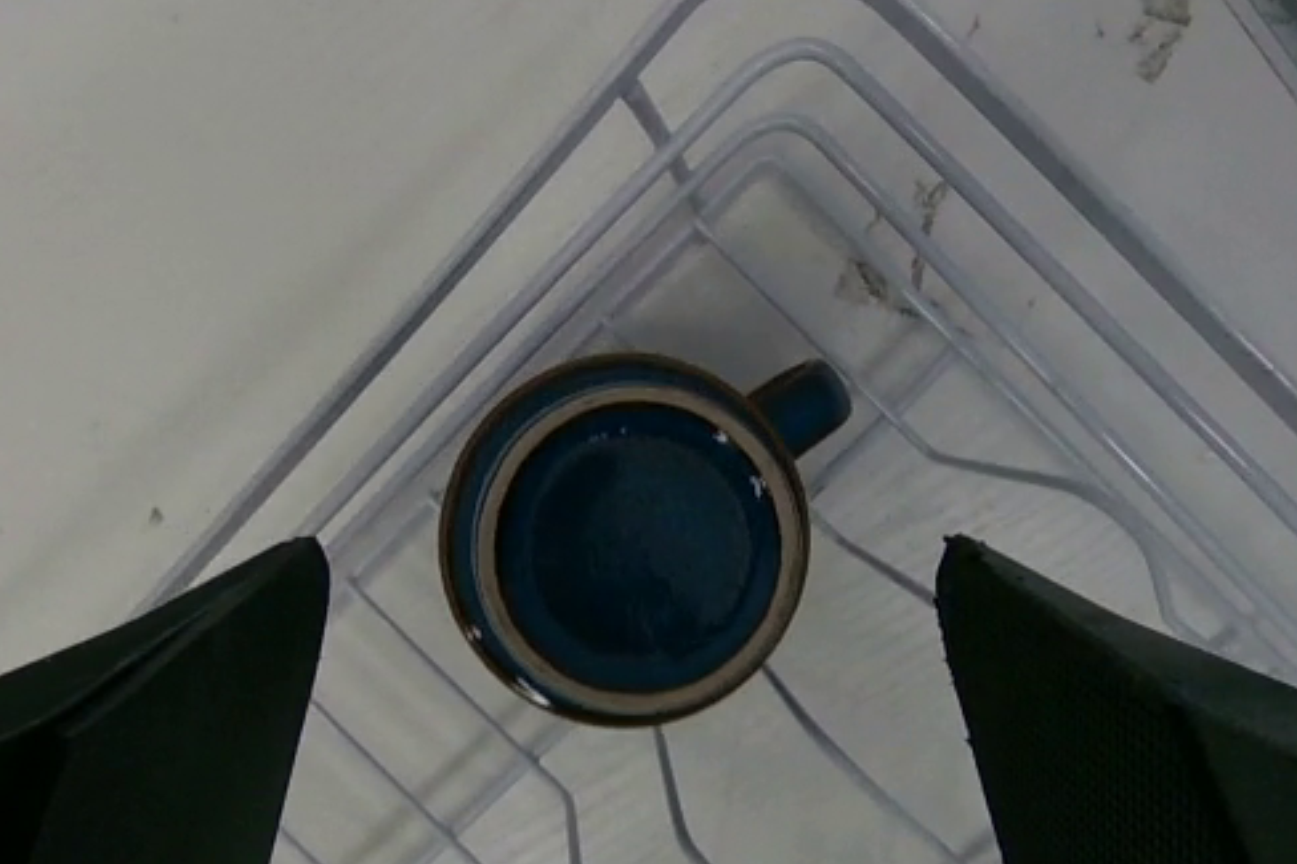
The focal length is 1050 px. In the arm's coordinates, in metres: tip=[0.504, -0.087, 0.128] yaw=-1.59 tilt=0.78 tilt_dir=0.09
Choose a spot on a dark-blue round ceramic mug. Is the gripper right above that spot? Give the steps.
Dark-blue round ceramic mug: pixel (623, 575)
Where the gripper would land: (638, 526)
Offset right in the picture ≈ -0.002 m
Offset up in the picture ≈ -0.008 m
Picture right, in the arm's axes = (cos(yaw), sin(yaw)) = (cos(-1.59), sin(-1.59)) = (-0.019, -1.000)
Picture up, in the arm's axes = (-sin(yaw), cos(yaw)) = (1.000, -0.019)
Move = offset right * picture right + offset up * picture up = -0.002 * (-0.019, -1.000) + (-0.008) * (1.000, -0.019) = (-0.008, 0.002) m
New position = tip + move = (0.504, -0.087) + (-0.008, 0.002) = (0.496, -0.085) m
Length of the move = sqrt((-0.008)^2 + 0.002^2) = 0.008 m
Lined up (within 0.02 m)? 0.008 < 0.02, so yes
